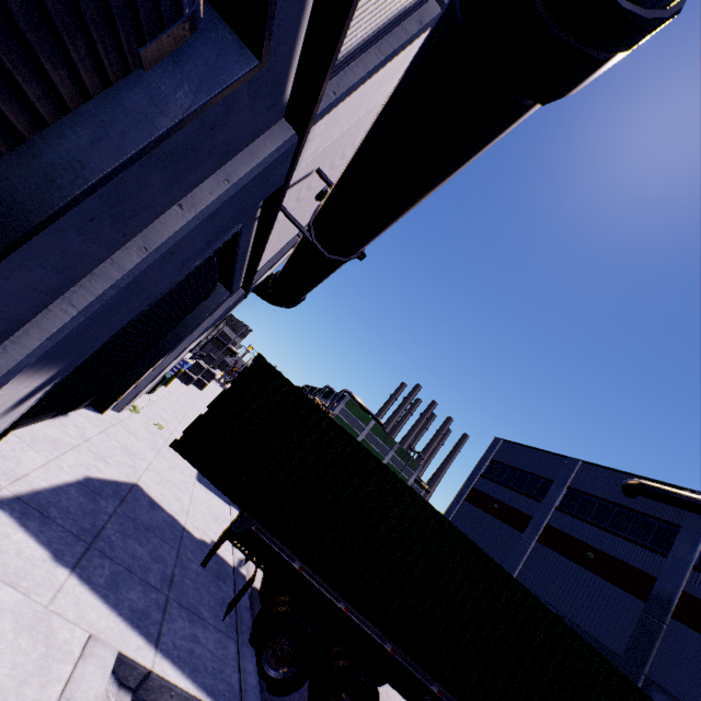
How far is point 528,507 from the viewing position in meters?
27.3

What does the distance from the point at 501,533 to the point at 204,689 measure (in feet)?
94.9

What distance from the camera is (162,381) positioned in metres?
14.2

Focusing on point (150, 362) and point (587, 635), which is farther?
point (587, 635)

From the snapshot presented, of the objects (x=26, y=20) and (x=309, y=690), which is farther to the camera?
(x=309, y=690)

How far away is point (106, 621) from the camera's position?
3768 mm

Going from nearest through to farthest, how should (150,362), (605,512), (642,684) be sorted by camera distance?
(150,362), (642,684), (605,512)

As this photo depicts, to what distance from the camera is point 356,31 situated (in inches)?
123

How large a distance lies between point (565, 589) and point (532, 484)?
815 cm

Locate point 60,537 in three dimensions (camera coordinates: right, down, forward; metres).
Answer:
(-3.55, 2.29, 4.29)

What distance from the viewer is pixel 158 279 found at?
11.4ft

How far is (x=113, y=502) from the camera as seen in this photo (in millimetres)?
5781

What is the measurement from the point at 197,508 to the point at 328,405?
6637cm

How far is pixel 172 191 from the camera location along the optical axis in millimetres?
2785

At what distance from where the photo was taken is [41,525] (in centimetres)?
422

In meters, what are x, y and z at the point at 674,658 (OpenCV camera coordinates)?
(15.18, 14.46, 16.44)

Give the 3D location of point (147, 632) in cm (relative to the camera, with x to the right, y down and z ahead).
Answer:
(-235, 326, 405)

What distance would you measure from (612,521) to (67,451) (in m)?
28.8

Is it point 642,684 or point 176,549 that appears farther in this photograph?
point 642,684

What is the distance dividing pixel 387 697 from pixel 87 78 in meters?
11.2

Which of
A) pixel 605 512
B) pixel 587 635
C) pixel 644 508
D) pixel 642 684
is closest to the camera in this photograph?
pixel 642 684

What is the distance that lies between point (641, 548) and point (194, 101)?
28606 mm

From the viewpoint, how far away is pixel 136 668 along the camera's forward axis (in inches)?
143
